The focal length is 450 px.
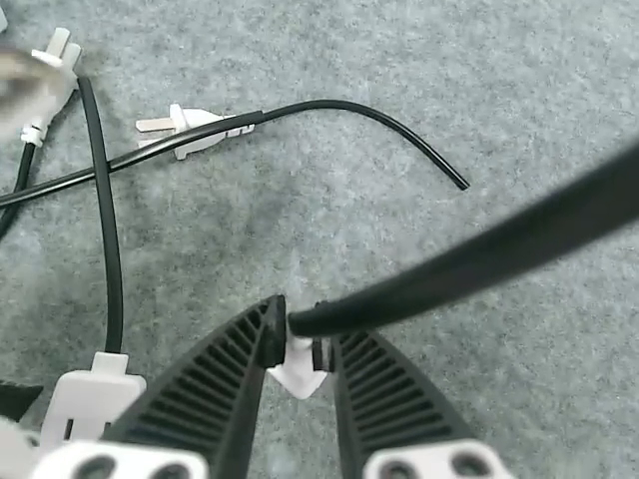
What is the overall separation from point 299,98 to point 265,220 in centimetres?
7.1

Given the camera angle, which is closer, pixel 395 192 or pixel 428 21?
pixel 395 192

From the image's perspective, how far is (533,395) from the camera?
207mm

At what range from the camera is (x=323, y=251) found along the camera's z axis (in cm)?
21.4

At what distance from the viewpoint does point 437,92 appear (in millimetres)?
254

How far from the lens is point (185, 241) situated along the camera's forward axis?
0.205m

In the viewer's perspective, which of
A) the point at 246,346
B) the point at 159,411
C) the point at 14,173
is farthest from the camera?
the point at 14,173

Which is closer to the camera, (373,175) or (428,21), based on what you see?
(373,175)

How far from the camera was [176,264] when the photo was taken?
0.201 meters

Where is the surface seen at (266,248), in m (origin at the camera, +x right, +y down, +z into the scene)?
(-0.022, 0.006, 0.210)

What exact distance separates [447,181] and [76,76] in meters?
0.191

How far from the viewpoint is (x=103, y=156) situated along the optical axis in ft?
0.659

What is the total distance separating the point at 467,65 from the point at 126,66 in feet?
0.614

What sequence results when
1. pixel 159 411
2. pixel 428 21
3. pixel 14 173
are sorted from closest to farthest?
pixel 159 411 < pixel 14 173 < pixel 428 21

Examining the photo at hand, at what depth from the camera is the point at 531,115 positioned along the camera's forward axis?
0.851 ft

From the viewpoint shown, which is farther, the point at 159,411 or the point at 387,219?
the point at 387,219

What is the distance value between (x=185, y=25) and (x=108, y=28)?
3.9 centimetres

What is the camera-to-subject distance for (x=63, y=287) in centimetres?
19.2

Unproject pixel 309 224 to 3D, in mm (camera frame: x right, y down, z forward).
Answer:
(-3, -5, 217)

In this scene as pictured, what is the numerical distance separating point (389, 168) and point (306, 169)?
0.144ft

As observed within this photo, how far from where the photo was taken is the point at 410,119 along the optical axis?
246 mm

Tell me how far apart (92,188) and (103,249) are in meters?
0.030

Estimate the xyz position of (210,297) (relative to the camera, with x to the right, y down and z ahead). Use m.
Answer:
(-0.046, 0.028, 0.199)
